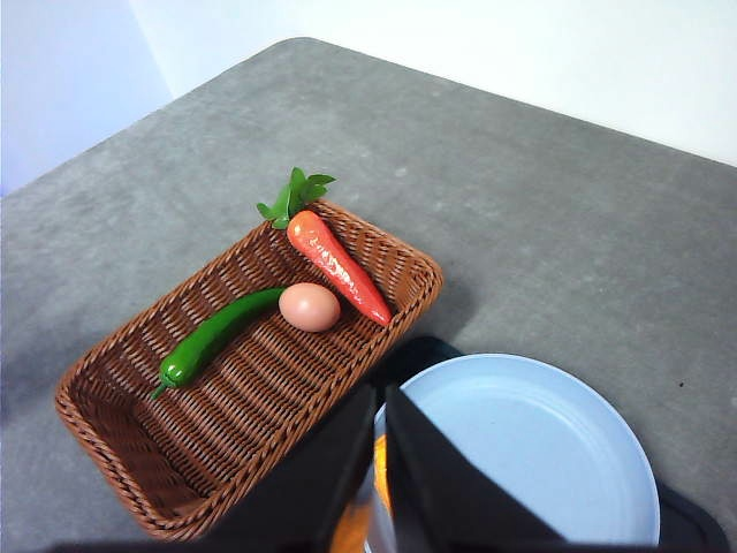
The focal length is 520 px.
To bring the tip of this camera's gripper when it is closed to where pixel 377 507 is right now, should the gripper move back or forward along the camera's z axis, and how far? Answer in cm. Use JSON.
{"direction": "forward", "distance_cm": 25.7}

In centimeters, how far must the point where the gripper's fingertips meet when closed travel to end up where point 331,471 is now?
4.4

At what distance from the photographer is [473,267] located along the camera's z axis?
20.89 inches

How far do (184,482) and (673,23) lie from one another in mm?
629

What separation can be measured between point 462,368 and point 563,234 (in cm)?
21.3

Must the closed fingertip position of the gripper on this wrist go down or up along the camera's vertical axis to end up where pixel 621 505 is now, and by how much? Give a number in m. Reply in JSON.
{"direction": "down", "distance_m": 0.125}

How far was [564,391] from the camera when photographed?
39.8cm

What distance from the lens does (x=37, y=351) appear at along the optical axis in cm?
53.2

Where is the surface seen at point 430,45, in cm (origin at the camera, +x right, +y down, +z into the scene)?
(7.8, -34.0, 77.1)

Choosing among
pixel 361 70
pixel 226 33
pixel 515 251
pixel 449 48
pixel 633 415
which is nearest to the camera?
pixel 633 415

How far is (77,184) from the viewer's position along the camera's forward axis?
728mm

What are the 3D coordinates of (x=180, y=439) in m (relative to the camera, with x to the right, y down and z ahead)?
(-0.164, 0.137, 0.434)

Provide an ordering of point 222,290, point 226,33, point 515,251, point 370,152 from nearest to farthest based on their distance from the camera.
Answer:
1. point 222,290
2. point 515,251
3. point 370,152
4. point 226,33

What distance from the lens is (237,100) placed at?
0.830 meters

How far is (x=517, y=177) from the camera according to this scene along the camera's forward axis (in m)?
0.614

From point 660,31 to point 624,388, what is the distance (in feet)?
1.248

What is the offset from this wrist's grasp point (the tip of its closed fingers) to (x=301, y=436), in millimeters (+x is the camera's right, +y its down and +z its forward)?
(-55, 85, 245)

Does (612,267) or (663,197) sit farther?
(663,197)

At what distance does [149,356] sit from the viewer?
0.463 meters

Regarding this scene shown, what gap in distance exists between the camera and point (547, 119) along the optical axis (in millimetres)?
684

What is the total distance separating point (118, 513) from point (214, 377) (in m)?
0.126

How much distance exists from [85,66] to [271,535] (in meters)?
1.306

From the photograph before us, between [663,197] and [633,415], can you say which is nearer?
[633,415]

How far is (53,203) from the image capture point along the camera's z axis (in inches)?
27.84

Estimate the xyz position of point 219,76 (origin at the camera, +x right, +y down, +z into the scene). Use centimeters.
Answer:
(-27.2, -34.1, 89.7)

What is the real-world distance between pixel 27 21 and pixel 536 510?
120.2 cm

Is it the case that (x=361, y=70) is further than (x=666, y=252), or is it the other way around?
(x=361, y=70)
